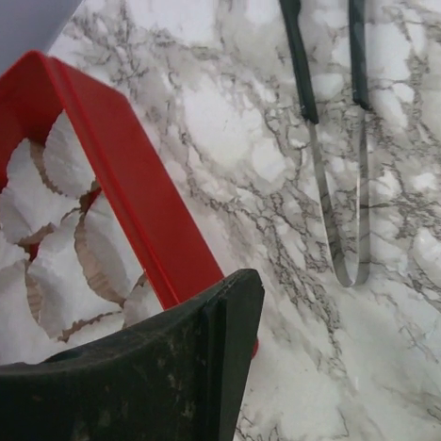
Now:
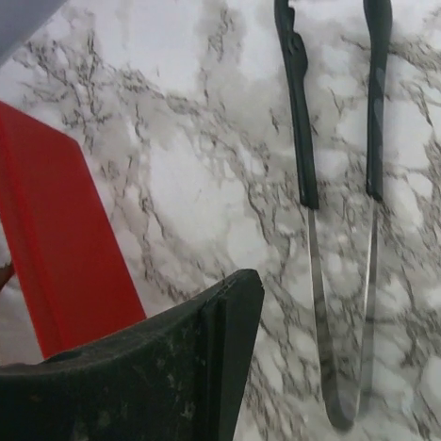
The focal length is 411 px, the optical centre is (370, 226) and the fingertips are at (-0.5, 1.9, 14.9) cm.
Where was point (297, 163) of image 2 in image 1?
[297, 88]
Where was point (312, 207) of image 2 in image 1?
[314, 123]
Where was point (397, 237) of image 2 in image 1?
[387, 138]
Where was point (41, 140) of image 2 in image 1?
[98, 96]
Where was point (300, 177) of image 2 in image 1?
[300, 99]
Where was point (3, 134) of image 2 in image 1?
[73, 91]
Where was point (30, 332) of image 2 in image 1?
[111, 243]
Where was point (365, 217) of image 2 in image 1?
[360, 125]
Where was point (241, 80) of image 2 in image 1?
[250, 25]
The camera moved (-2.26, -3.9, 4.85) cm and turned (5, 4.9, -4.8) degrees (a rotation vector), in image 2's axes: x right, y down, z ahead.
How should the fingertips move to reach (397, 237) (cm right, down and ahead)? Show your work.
Same point in image 1: (387, 138)
Lens distortion: small
Without the rotation = (387, 138) rotated by (-5, -4.9, 4.8) degrees = (358, 175)
Parallax in y = 175 - 237 = -62 px
Pixels from centre = 175 - 226 = -51 px
Depth = (focal length × move down - pixels from centre × move ahead) / parallax = (411 × (-3.9) - (-51) × 4.85) / (-62) = (-1602.9 - (-247.35)) / (-62) = -1355.55 / (-62) = 21.9 cm
Right of the camera = (x - centre x) × depth / focal length = (397 - 370) × 21.9 / 411 = 1.4 cm
Down from the camera = (y - centre y) × depth / focal length = (237 - 226) × 21.9 / 411 = 0.6 cm
From the fingertips = (right, down, depth) - fingertips = (1.4, 0.6, 21.9) - (-0.5, 1.9, 14.9) = (1.9, -1.3, 7.0) cm
Between the fingers? no
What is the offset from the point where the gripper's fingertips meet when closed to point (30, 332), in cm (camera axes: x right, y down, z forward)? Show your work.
Same point in image 1: (111, 243)
Lens distortion: small
Without the rotation = (111, 243) rotated by (-5, -4.9, 4.8) degrees = (55, 256)
Parallax in y = 256 - 332 = -76 px
Pixels from centre = 256 - 226 = 30 px
Depth = (focal length × move down - pixels from centre × move ahead) / parallax = (411 × (-3.9) - 30 × 4.85) / (-76) = (-1602.9 - 145.5) / (-76) = -1748.4 / (-76) = 23.0 cm
Right of the camera ≈ -19.4 cm
Down from the camera ≈ 6.0 cm
From the fingertips = (right, down, depth) - fingertips = (-19.4, 6.0, 23.0) - (-0.5, 1.9, 14.9) = (-18.9, 4.1, 8.1) cm
Between the fingers? no
